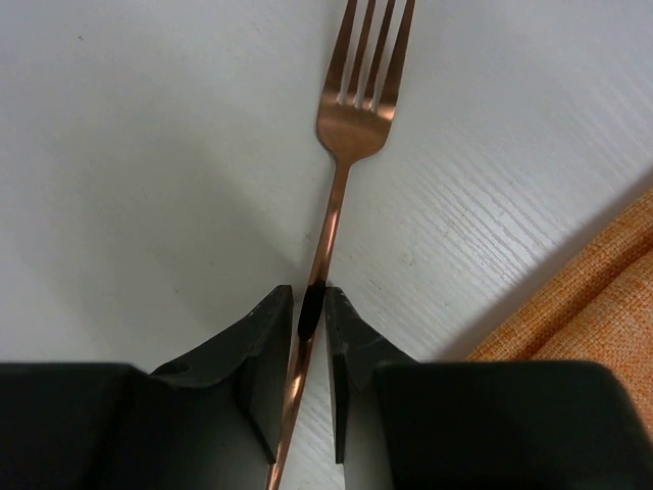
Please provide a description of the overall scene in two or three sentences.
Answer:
A copper-coloured fork lies on a pale surface, with its tines pointing towards the top of the view. The two dark fingers of a gripper are positioned on either side of its handle. A piece of orange woven fabric is partly visible on the right.
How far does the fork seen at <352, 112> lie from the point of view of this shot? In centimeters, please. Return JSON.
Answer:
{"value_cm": 14.0}
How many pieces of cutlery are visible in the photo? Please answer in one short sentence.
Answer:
There is one piece of cutlery visible.
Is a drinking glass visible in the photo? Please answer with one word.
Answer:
No
